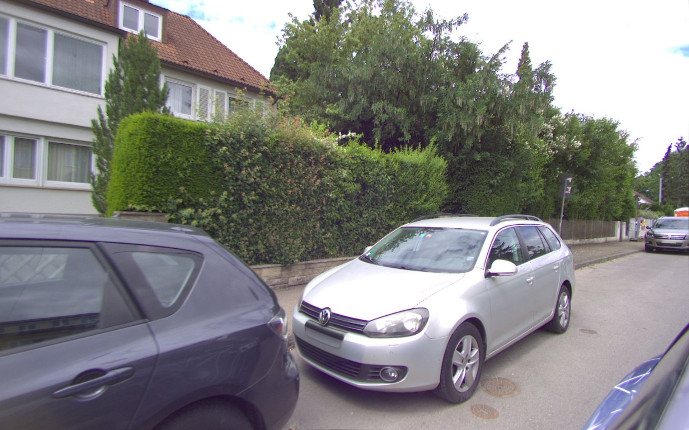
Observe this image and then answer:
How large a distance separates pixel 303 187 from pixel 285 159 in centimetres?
59

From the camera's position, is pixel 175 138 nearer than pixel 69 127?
Yes

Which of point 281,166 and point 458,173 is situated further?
point 458,173

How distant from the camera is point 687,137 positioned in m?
58.1

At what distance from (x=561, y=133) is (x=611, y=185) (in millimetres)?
8383

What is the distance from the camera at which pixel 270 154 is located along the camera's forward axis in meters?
5.88

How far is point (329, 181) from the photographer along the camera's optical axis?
6664mm

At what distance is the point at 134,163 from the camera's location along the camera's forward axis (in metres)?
4.78

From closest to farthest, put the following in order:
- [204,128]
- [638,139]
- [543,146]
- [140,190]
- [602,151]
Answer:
[140,190], [204,128], [543,146], [602,151], [638,139]

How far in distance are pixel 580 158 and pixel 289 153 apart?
1298 cm

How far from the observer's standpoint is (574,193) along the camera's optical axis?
48.0 feet

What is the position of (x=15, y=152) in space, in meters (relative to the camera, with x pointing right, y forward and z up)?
(-9.21, 10.11, 1.59)

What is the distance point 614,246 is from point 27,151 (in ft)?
73.0

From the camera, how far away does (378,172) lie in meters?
7.55

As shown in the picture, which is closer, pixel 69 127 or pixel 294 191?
pixel 294 191

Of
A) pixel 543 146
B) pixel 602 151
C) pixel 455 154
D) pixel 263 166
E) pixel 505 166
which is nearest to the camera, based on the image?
pixel 263 166

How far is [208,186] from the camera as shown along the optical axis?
529 cm

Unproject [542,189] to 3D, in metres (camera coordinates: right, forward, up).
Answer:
(7.00, 12.30, 0.71)

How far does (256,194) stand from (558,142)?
38.8ft

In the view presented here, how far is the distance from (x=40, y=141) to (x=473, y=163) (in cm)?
1254

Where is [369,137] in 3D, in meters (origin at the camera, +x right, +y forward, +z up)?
(1.09, 13.18, 2.62)

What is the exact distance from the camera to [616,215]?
2074 cm

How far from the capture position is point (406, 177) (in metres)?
8.01
